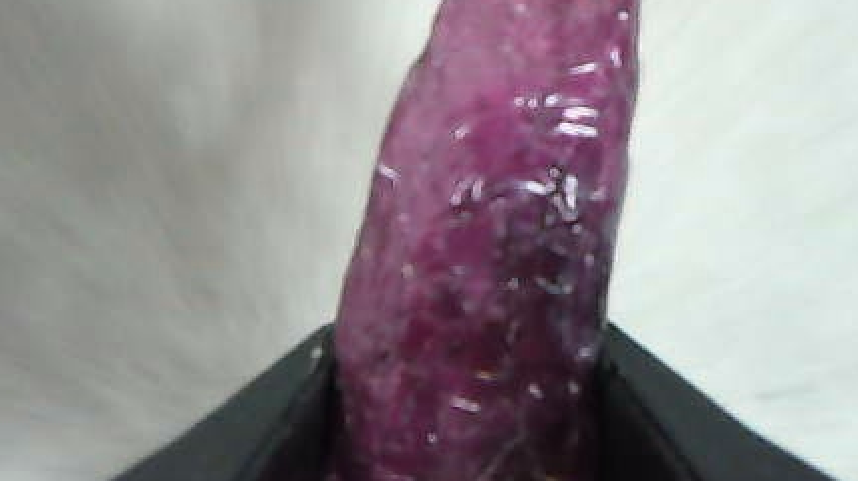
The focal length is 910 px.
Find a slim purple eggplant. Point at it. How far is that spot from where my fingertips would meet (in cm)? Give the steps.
Where the fingertips would meet: at (463, 351), depth ≈ 13.3 cm
Slim purple eggplant: at (500, 266), depth ≈ 9.6 cm
Forward = object depth − fingertip depth = 9.6 − 13.3 = -3.7 cm
Right of the fingertips ≈ 0.4 cm
Down from the fingertips ≈ -1.6 cm
Straight-line distance = √(forward² + right² + down²) = √((-3.7)² + 0.4² + (-1.6)²) = 4.1 cm
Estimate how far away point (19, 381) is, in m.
0.233
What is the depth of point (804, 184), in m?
0.256
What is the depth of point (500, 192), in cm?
9.7
